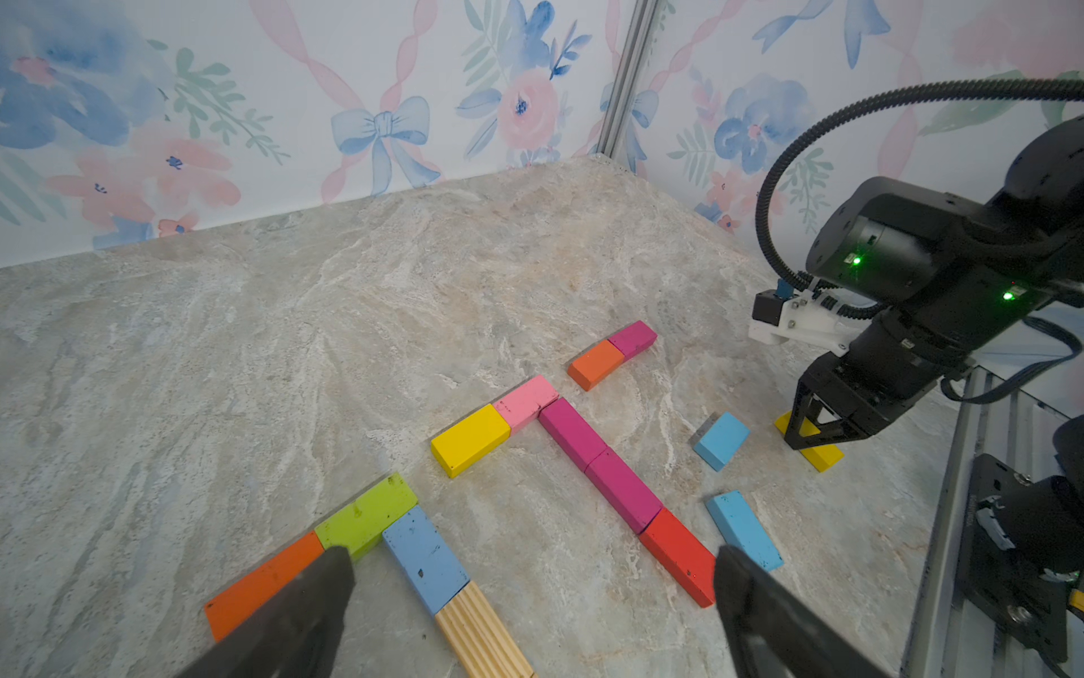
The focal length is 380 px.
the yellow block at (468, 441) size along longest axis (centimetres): 6.2
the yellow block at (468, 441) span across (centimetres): 3.3
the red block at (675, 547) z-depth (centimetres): 28.4
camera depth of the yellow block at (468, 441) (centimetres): 30.9
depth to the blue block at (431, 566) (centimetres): 24.7
